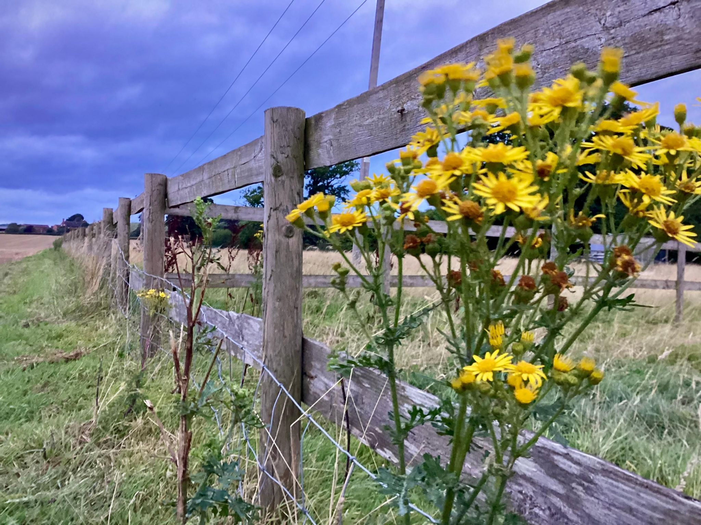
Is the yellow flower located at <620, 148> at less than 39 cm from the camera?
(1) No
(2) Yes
(2) Yes
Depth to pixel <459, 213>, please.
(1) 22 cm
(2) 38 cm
(1) 22 cm
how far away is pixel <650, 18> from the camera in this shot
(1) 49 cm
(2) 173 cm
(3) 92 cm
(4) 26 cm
(4) 26 cm
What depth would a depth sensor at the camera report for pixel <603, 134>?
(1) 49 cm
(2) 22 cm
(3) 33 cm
(2) 22 cm
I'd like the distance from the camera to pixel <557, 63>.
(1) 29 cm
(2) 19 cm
(1) 29 cm
